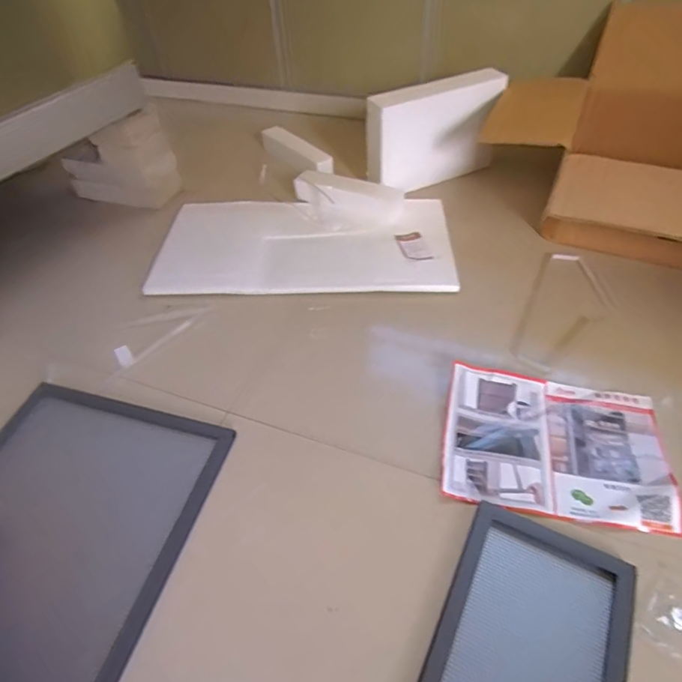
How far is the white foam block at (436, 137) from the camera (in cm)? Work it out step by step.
Endpoints: (365, 119), (507, 84)
Physical size ≈ 31.3 cm
Apparent size = √((507 − 365)² + (119 − 84)²) = 146 px
Focal length ≈ 470 px
Distance from the camera = focal length × physical size / apparent size = 470 × 31.3 / 146 = 100.8 cm
